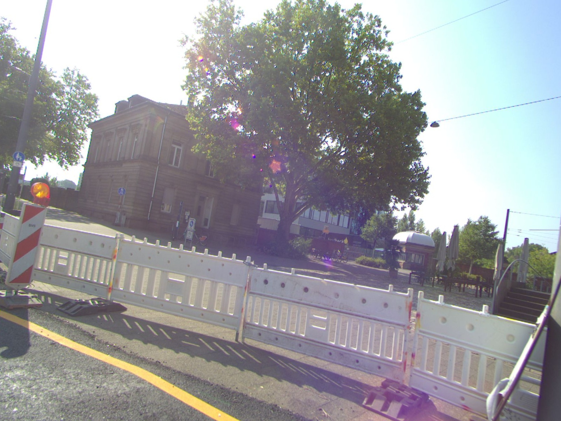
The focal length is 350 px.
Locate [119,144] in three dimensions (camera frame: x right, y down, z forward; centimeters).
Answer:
(-1519, -600, 3313)

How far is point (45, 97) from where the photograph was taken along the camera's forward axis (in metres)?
38.5

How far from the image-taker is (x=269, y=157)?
89.3 ft

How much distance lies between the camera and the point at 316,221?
212 feet

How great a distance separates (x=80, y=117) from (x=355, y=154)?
32.4m

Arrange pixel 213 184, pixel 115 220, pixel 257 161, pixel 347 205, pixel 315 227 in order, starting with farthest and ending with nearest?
pixel 315 227 > pixel 347 205 > pixel 213 184 > pixel 115 220 > pixel 257 161

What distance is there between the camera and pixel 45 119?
37862mm

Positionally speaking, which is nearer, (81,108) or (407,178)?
(407,178)

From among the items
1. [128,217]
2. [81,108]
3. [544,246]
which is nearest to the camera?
[128,217]

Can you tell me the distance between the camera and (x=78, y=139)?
43831 mm

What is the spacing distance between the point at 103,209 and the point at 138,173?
7.65 meters

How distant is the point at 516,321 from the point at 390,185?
1899 cm

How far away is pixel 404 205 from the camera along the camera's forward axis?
2710cm

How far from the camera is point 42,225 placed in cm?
493

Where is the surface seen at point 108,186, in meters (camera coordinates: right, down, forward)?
(-16.02, -2.17, 32.70)

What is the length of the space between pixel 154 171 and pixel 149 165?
24.1 inches

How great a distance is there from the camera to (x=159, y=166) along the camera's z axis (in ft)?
94.8

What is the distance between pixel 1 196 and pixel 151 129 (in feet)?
36.0

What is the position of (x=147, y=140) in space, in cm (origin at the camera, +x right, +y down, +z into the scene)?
(-1069, -541, 2823)

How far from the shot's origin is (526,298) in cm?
1015

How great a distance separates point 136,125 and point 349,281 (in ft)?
75.3

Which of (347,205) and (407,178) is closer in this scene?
(407,178)
